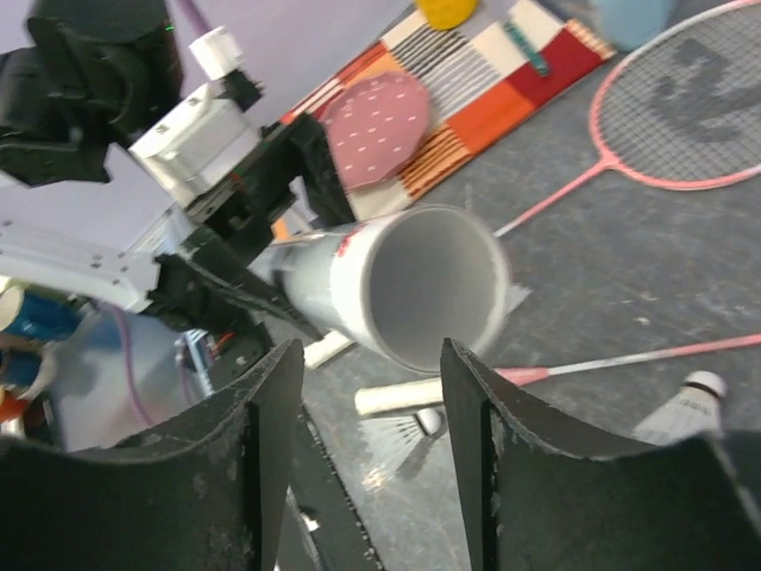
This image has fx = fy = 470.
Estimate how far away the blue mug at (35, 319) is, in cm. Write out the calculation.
Real size: about 7.4 cm
Edge pixels: (29, 337), (44, 297)
Apparent size = sqrt((44 - 29)^2 + (337 - 297)^2) = 43 px
Distance = focal length * real size / apparent size = 470 * 7.4 / 43 = 80.9 cm
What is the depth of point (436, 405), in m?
0.494
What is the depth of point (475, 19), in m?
0.663
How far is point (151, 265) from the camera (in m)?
0.555
